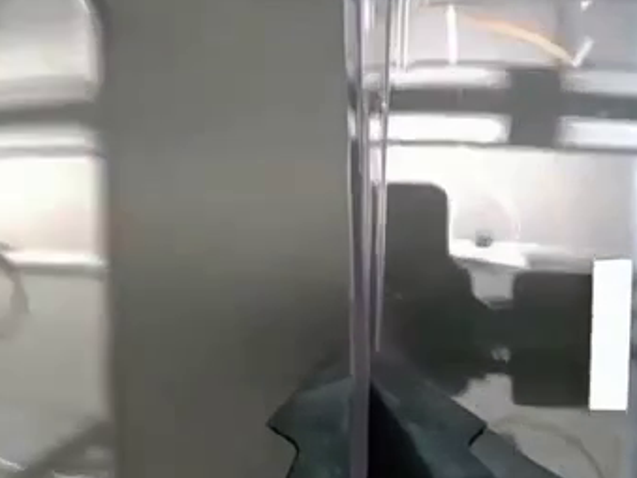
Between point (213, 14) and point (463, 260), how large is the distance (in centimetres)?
10.3

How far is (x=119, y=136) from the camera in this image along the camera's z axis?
191mm

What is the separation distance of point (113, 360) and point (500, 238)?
0.125 meters

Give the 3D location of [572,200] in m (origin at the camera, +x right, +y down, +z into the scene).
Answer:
(0.067, -0.010, 0.165)

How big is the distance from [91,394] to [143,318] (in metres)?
0.032

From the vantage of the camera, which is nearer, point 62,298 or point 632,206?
point 632,206

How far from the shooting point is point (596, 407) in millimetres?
164

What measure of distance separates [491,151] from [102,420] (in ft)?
0.479

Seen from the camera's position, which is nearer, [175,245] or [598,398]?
[598,398]

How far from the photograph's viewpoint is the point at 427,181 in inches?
6.72

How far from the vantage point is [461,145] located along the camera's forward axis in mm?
169

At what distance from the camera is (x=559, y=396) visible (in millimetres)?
165

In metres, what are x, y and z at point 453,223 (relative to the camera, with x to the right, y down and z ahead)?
(0.037, -0.004, 0.169)

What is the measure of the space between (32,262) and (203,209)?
0.207 feet

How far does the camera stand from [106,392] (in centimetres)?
19.3

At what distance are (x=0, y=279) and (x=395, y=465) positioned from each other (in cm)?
17.0

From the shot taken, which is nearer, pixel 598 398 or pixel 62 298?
pixel 598 398

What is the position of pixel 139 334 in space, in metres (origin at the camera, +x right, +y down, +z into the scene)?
(-0.057, 0.030, 0.191)

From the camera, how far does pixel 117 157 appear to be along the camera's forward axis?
0.628 ft

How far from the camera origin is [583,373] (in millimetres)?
165

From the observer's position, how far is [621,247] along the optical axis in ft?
0.538
